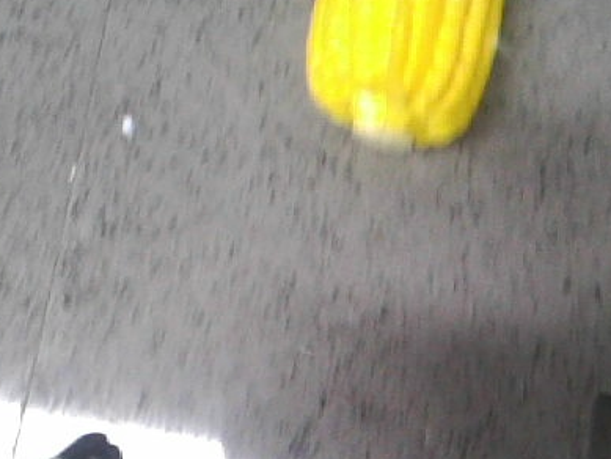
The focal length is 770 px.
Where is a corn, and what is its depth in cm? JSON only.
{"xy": [407, 11], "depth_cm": 20.0}
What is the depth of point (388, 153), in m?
0.240
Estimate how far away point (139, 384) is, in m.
0.235
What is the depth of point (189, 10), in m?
0.246
